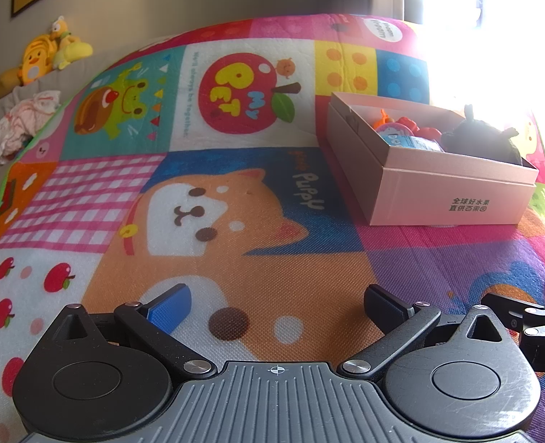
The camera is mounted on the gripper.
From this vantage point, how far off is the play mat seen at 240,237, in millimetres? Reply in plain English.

Along the camera's viewing axis, the play mat seen at 240,237 is 198 millimetres out.

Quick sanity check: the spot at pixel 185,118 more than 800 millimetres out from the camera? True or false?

False

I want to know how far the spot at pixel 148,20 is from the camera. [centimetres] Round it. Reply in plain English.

The camera sees the spot at pixel 148,20 at a depth of 87 centimetres.

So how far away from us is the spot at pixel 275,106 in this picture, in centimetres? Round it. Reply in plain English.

The distance between the lens and the spot at pixel 275,106 is 35 centimetres.

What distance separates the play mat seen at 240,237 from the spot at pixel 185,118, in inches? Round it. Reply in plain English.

Taking depth into account, the play mat seen at 240,237 and the spot at pixel 185,118 are 9 inches apart.

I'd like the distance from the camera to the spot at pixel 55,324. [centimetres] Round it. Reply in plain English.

The spot at pixel 55,324 appears at a camera distance of 7 centimetres.

